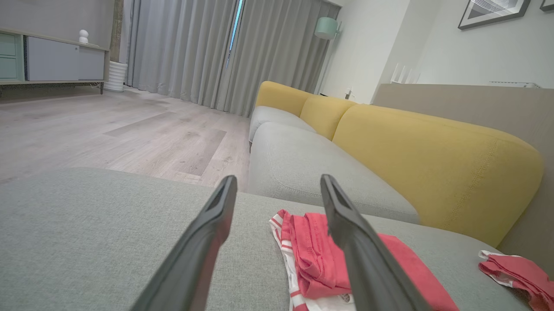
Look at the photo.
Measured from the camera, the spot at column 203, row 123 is 239 centimeters away.
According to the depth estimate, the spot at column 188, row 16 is 309 centimeters from the camera.
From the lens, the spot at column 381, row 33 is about 191 centimeters away.
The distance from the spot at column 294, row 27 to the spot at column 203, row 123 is 223 centimeters.
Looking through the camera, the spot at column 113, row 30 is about 246 centimeters away.
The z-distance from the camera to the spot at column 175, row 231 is 27 centimeters.
